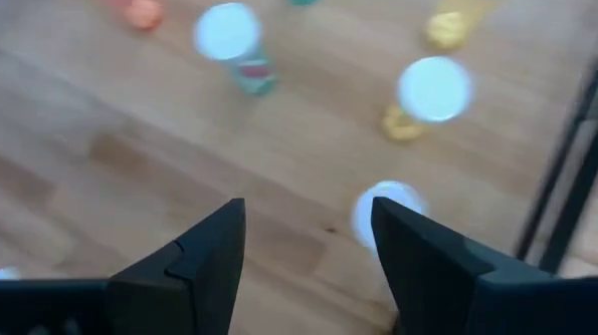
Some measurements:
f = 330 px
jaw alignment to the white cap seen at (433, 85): right: 0.049 metres; up: 0.036 metres
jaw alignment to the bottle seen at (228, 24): left: 0.035 metres; up: 0.059 metres
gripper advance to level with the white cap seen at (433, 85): 0.033 metres
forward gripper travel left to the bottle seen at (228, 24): 0.058 metres
